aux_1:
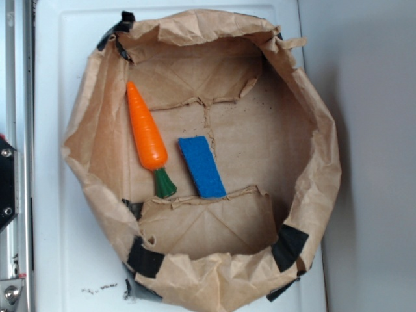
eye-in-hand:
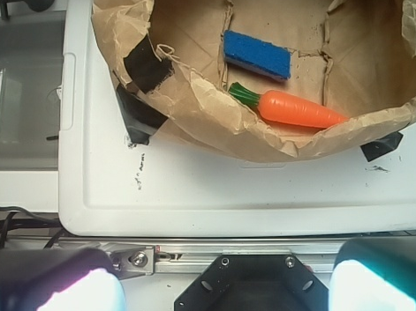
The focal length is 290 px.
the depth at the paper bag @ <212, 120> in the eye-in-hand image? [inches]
6.8 inches

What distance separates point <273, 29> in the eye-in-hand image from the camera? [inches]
11.8 inches

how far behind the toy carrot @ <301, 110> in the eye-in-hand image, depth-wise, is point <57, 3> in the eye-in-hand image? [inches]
2.6 inches

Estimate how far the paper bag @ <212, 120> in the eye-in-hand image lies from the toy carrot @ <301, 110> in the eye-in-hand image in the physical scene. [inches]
5.1 inches

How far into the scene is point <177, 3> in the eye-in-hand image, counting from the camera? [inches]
11.9 inches

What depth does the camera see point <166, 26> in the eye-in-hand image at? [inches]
12.0 inches

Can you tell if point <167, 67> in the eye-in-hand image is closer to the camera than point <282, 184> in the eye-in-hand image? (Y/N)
Y

